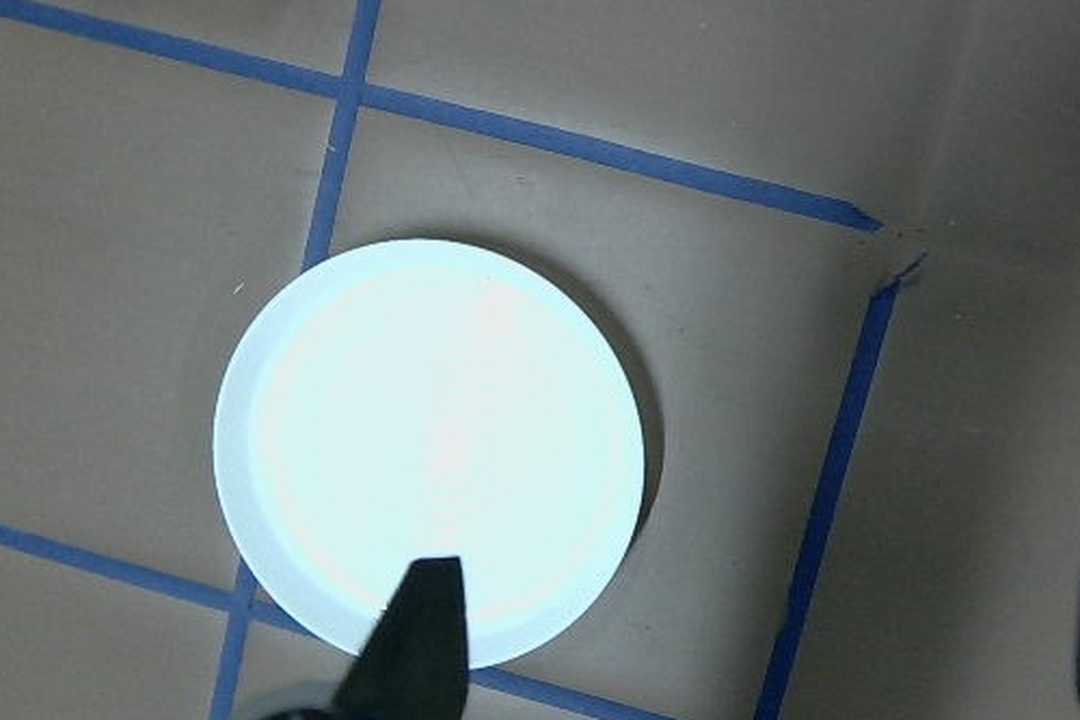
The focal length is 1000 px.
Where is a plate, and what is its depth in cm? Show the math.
Pixel: (420, 401)
Edge pixels: (214, 424), (643, 476)
Span in the image = sqrt((643 - 214)^2 + (476 - 424)^2) = 432 px
Physical span: about 18.4 cm
Depth = focal length * physical span / span in the image = 1000 * 18.4 / 432 = 42.6 cm
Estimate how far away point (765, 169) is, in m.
0.41
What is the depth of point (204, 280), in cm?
43.5
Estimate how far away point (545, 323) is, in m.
0.42
